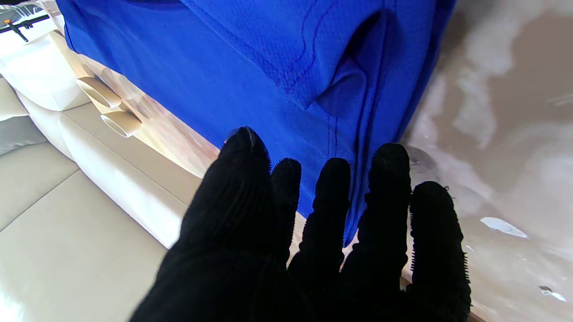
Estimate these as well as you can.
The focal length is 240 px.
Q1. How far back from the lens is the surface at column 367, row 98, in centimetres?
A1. Roughly 11.2 cm

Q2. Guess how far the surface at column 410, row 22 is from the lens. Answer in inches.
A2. Roughly 3.2 in

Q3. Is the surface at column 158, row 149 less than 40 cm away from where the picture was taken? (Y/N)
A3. N

